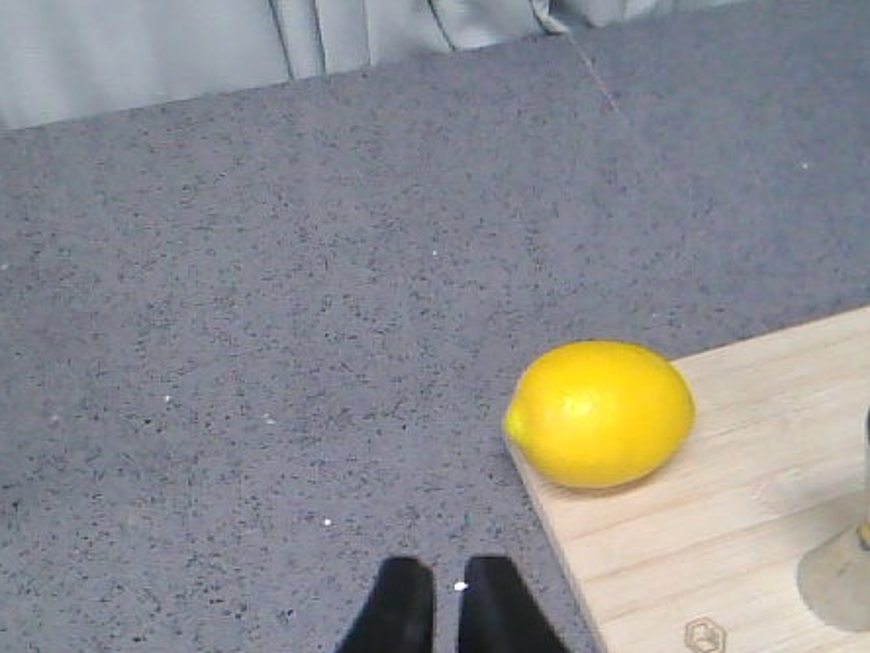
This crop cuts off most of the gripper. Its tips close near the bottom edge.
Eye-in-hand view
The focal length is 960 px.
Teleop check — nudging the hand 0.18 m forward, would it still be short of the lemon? yes
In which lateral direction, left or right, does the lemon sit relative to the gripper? Right!
